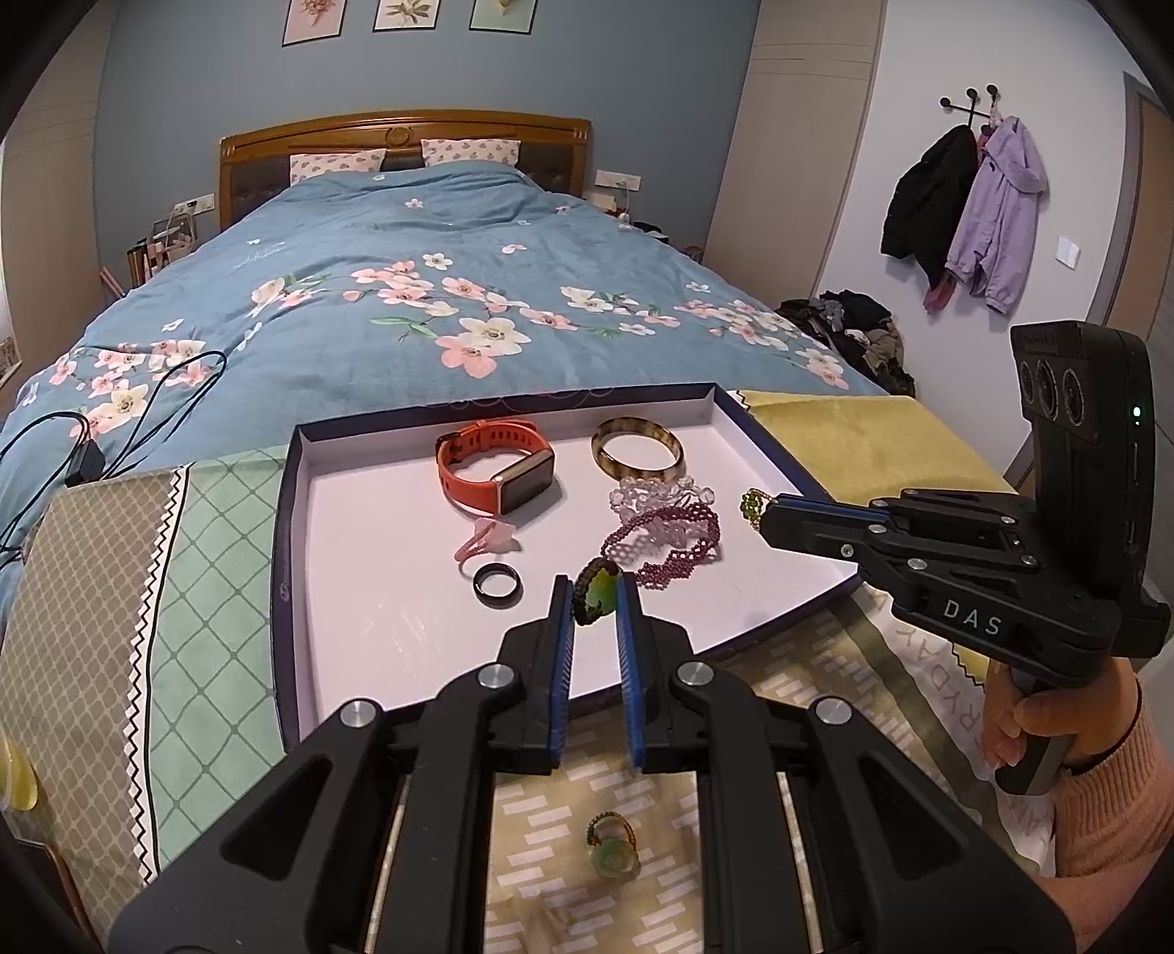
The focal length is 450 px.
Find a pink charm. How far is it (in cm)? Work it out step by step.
Location: (491, 534)
Endpoints: (461, 546), (514, 527)
Span in pixels = √((514 − 461)² + (546 − 527)²) = 56 px
Actual span ≈ 2.8 cm
Depth = focal length × actual span ÷ span in pixels = 450 × 2.8 ÷ 56 = 22.5 cm
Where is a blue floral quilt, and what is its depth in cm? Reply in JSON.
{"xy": [454, 279], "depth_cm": 69.6}
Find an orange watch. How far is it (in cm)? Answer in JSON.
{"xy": [515, 485], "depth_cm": 22.9}
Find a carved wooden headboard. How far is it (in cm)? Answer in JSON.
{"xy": [564, 166], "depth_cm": 179.3}
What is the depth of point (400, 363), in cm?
43.7
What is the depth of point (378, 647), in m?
0.17
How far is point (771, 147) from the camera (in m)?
1.75
